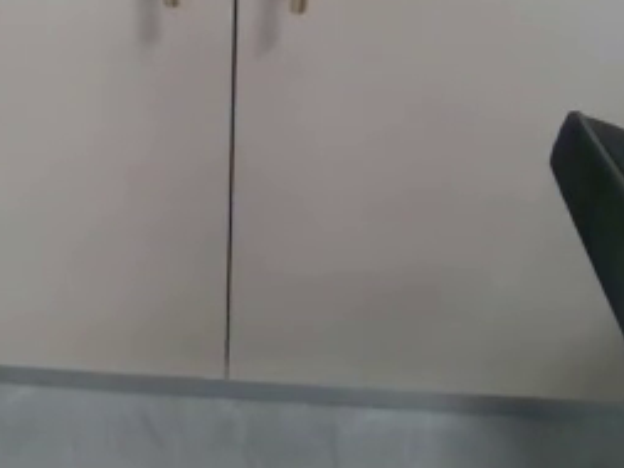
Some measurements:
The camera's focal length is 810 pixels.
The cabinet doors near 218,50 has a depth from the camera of 0.525 m.
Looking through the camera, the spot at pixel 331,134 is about 0.586 m away.
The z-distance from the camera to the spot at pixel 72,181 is 0.607 m.
